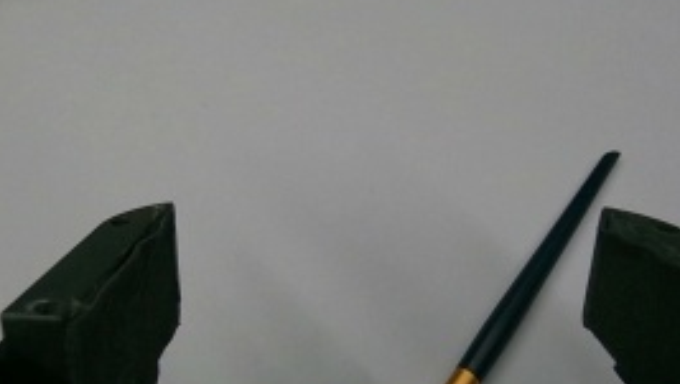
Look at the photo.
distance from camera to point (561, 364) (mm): 148
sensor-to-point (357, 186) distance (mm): 193
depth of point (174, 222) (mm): 90
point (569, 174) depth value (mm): 194
